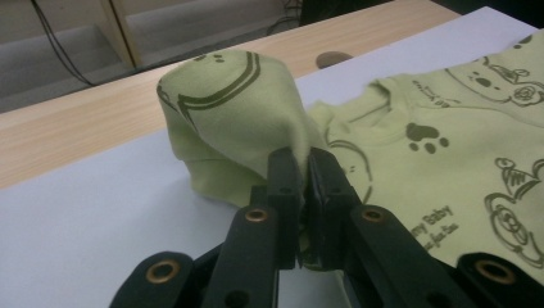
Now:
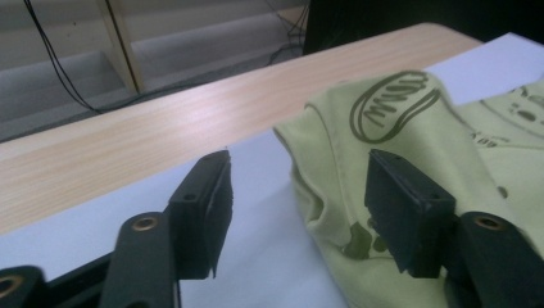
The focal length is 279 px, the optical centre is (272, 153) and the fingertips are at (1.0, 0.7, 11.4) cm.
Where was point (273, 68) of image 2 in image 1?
[263, 40]
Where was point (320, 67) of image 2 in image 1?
[306, 39]
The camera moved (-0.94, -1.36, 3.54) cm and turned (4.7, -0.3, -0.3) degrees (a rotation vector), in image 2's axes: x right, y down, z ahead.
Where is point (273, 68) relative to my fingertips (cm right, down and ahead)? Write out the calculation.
Match in image 1: (263, 40)
Lens distortion: small
Corrected for the turn = (263, 40) rotated by (-4.7, 0.3, 0.3) degrees = (265, 66)
Shift in x = 265 − 273 = -8 px, too small to triangulate
Depth ≈ 29.5 cm
Right of the camera = (x − centre x) × depth ÷ focal length = (273 − 272) × 29.5 ÷ 279 = 0.1 cm
Down from the camera = (y − centre y) × depth ÷ focal length = (68 − 153) × 29.5 ÷ 279 = -9.0 cm
From the fingertips = (right, down, depth) − fingertips = (0.1, -9.0, 29.5) − (1.0, 0.7, 11.4) = (-0.9, -9.7, 18.1) cm
Between the fingers? no
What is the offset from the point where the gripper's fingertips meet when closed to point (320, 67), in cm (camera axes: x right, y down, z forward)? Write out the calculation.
Match in image 1: (306, 39)
Lens distortion: small
Corrected for the turn = (306, 39) rotated by (-4.7, 0.3, 0.3) degrees = (307, 65)
Shift in x = 307 − 320 = -13 px
Pixels from centre = 307 − 272 = 35 px
Depth = (focal length × move right − pixels from centre × move ahead) ÷ shift = (279 × (-0.94) − 35 × 3.54) ÷ (-13) = (-262.26 − 123.9) ÷ (-13) = -386.16 ÷ (-13) = 29.7 cm
Right of the camera = (x − centre x) × depth ÷ focal length = (320 − 272) × 29.7 ÷ 279 = 5.1 cm
Down from the camera = (y − centre y) × depth ÷ focal length = (67 − 153) × 29.7 ÷ 279 = -9.2 cm
From the fingertips = (right, down, depth) − fingertips = (5.1, -9.2, 29.7) − (1.0, 0.7, 11.4) = (4.1, -9.9, 18.3) cm
Between the fingers? no
